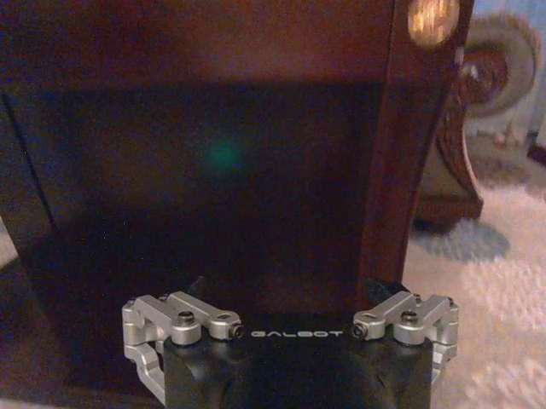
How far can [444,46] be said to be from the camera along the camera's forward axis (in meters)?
0.32

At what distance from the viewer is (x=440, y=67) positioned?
1.080 feet

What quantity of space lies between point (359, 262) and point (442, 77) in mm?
278

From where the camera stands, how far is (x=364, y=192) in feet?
1.49

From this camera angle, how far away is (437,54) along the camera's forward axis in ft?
1.06

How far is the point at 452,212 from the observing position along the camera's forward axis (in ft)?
3.58

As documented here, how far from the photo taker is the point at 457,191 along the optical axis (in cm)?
108.5

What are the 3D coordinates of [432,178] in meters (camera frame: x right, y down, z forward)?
(0.542, -0.094, 1.107)

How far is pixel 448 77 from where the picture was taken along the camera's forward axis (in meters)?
0.34

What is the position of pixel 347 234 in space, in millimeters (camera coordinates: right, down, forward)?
(117, 42, 497)

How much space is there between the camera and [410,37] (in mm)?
318

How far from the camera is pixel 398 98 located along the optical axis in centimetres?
37.6

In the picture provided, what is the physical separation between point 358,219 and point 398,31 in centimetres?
25.0

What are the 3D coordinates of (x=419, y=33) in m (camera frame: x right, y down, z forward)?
(0.142, -0.164, 0.313)
